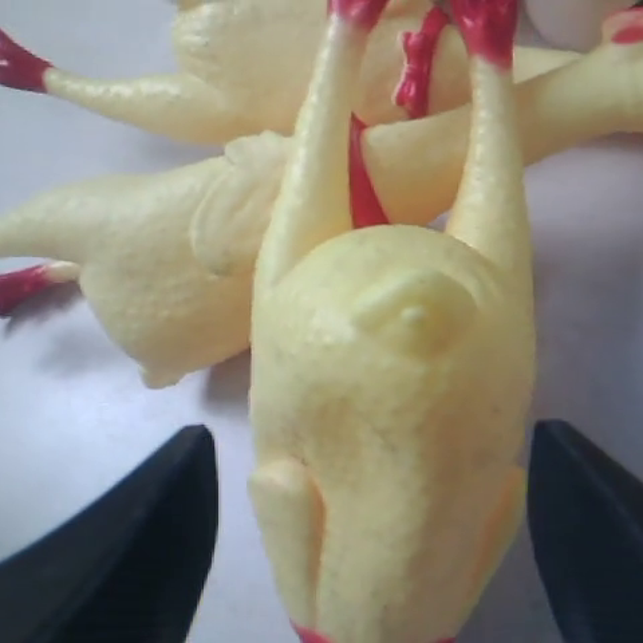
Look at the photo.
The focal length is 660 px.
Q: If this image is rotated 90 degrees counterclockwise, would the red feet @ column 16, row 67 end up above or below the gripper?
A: Below.
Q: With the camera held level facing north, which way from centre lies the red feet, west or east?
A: West.
